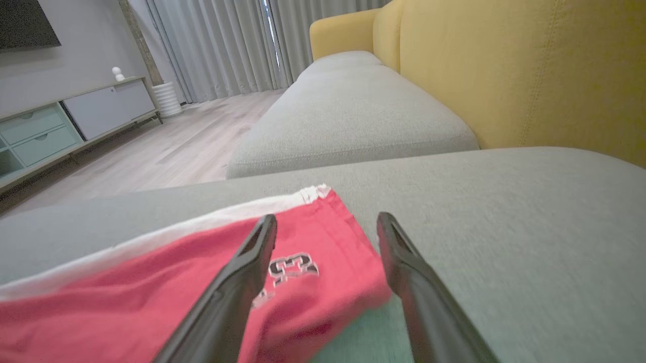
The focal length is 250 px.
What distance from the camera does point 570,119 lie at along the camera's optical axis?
1.288 ft

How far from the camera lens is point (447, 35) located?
67.3cm

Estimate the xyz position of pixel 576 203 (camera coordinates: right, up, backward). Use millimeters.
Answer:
(230, -2, -216)

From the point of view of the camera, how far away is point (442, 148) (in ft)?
1.59

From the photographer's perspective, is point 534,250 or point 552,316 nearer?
point 552,316

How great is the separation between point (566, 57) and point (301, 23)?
341.0cm

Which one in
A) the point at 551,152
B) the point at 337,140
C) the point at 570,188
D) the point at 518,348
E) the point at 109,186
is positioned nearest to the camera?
the point at 518,348

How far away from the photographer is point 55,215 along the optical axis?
1.191 feet

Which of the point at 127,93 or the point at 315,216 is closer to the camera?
the point at 315,216

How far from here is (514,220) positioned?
0.681ft

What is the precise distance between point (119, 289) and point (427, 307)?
8.05 inches

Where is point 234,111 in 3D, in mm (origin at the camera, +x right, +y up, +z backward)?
(-937, 954, -2623)

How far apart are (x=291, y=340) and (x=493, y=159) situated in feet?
1.07

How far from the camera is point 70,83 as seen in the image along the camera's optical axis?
2.09 metres

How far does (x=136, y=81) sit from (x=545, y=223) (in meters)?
3.22

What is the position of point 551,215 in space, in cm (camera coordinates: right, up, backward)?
(19.7, -1.2, -20.8)

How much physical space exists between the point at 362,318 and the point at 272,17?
3.78 meters

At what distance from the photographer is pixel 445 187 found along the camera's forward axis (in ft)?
0.87

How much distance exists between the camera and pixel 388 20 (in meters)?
1.50

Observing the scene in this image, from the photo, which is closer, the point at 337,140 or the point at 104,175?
the point at 337,140

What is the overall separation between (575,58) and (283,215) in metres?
0.49

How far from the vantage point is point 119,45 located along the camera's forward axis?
2.61 meters

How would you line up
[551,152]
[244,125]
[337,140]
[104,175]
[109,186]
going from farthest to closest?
[244,125], [104,175], [109,186], [337,140], [551,152]
